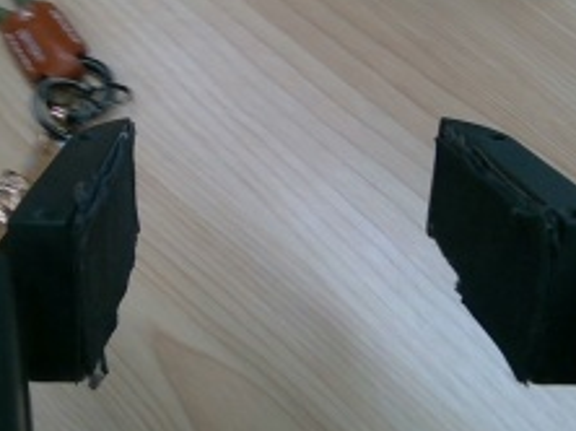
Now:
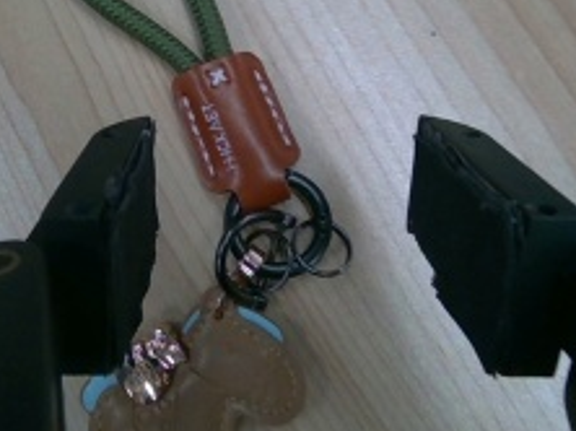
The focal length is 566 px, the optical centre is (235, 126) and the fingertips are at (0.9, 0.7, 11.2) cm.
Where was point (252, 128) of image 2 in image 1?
[51, 36]
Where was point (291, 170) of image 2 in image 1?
[83, 57]
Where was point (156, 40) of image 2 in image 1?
out of view
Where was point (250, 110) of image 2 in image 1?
[48, 28]
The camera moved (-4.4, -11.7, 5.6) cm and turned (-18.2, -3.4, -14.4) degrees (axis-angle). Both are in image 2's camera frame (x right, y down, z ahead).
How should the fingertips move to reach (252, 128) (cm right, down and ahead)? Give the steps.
Match in image 1: (51, 36)
Lens distortion: small
With the camera's turn undone = (51, 36) rotated by (18.2, 3.4, 14.4) degrees = (122, -206)
Shift in y = -206 - 128 = -334 px
Pixels from centre = -206 - 126 = -332 px
Depth = (focal length * move down - pixels from centre * move ahead) / shift = (566 * (-11.7) - (-332) * 5.6) / (-334) = (-6622.2 - (-1859.2)) / (-334) = -4763 / (-334) = 14.3 cm
Right of the camera = (x - centre x) * depth / focal length = (252 - 235) * 14.3 / 566 = 0.4 cm
Down from the camera = (y - centre y) * depth / focal length = (128 - 126) * 14.3 / 566 = 0.1 cm
From the fingertips = (right, down, depth) - fingertips = (0.4, 0.1, 14.3) - (0.9, 0.7, 11.2) = (-0.5, -0.6, 3.1) cm
Between the fingers? no
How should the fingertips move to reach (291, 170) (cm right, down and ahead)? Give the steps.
Match in image 1: (83, 57)
Lens distortion: small
With the camera's turn undone = (83, 57) rotated by (18.2, 3.4, 14.4) degrees = (152, -172)
Shift in y = -172 - 170 = -342 px
Pixels from centre = -172 - 126 = -298 px
Depth = (focal length * move down - pixels from centre * move ahead) / shift = (566 * (-11.7) - (-298) * 5.6) / (-342) = (-6622.2 - (-1668.8)) / (-342) = -4953.4 / (-342) = 14.5 cm
Right of the camera = (x - centre x) * depth / focal length = (291 - 235) * 14.5 / 566 = 1.4 cm
Down from the camera = (y - centre y) * depth / focal length = (170 - 126) * 14.5 / 566 = 1.1 cm
From the fingertips = (right, down, depth) - fingertips = (1.4, 1.1, 14.5) - (0.9, 0.7, 11.2) = (0.5, 0.4, 3.3) cm
Between the fingers? no
